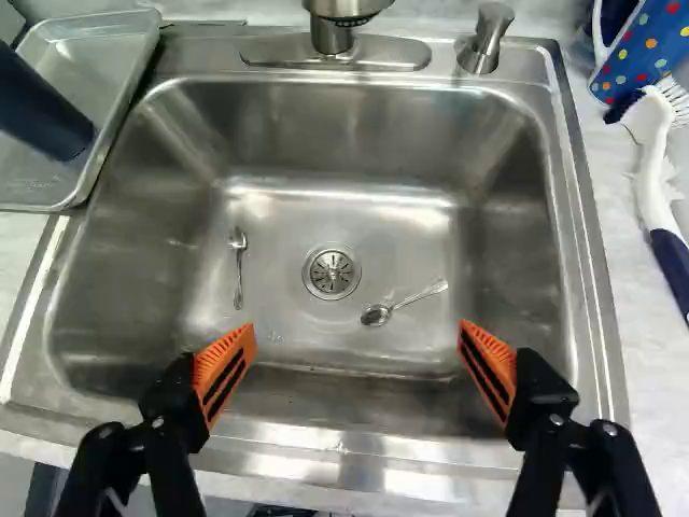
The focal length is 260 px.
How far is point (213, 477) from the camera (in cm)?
22.1
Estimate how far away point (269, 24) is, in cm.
37.6
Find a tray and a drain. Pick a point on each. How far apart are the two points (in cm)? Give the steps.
Tray: at (114, 64), depth: about 35.5 cm
Drain: at (332, 271), depth: about 48.4 cm
Difference in the image plane: about 43.0 cm
Depth difference = 48.4 - 35.5 = 12.9 cm
Straight-line distance = sqrt(difference in the image plane^2 + depth difference^2) = sqrt(43.0^2 + 12.9^2) = 44.9 cm
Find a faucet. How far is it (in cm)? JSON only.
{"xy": [329, 36], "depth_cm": 30.8}
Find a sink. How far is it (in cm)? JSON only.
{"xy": [140, 247], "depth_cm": 36.3}
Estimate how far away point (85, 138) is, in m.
0.313
